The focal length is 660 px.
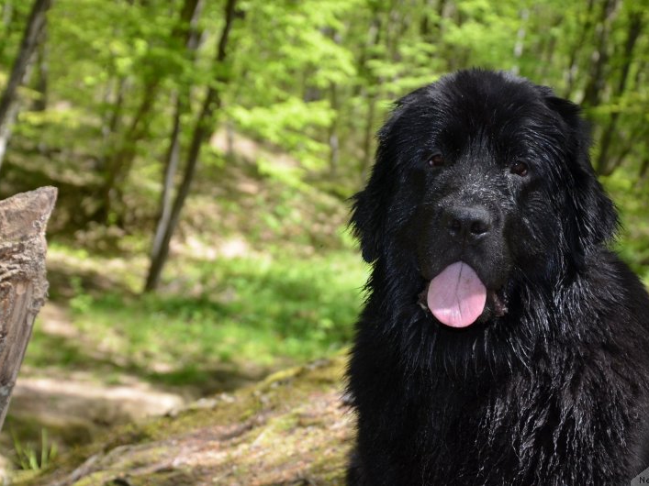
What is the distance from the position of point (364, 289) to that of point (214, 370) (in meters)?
8.63

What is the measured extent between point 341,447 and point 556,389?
80.5 inches

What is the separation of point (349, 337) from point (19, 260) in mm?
10952

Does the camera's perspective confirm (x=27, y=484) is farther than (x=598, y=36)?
No

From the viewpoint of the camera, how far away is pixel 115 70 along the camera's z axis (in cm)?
1249

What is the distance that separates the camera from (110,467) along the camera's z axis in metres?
4.33

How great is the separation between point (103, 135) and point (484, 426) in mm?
17268

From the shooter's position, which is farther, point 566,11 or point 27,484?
point 566,11

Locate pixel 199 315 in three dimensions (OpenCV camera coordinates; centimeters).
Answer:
(-258, 151, 1353)

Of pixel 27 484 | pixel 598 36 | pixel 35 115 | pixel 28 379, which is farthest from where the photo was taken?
pixel 598 36

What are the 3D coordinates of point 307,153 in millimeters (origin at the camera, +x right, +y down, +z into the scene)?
(-320, -1727, 12669)

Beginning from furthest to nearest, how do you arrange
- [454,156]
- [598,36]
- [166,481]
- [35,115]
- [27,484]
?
[598,36] → [35,115] → [27,484] → [166,481] → [454,156]

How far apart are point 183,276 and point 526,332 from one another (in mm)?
13710

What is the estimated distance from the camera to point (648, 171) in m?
23.4

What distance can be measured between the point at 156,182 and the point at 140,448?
1595cm

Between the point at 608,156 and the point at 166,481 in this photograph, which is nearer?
the point at 166,481

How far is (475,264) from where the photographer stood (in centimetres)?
238

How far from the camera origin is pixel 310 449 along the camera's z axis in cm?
434

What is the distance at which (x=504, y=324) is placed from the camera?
101 inches

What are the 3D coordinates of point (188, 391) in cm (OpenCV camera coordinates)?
(-207, 225, 995)

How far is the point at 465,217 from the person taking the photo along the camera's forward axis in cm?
231

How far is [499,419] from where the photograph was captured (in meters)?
2.53

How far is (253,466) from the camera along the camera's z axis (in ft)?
13.7
